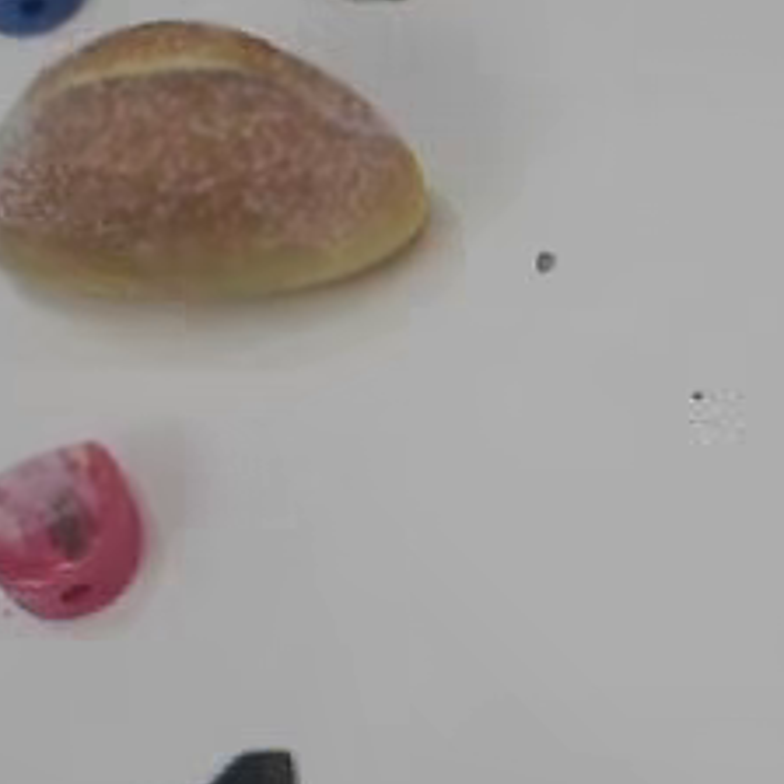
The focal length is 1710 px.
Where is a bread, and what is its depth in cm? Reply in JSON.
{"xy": [180, 166], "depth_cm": 40.3}
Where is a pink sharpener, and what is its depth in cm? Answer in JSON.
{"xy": [54, 533], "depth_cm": 40.7}
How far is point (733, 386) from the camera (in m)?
0.428
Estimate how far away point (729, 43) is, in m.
0.482
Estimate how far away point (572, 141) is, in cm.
47.1
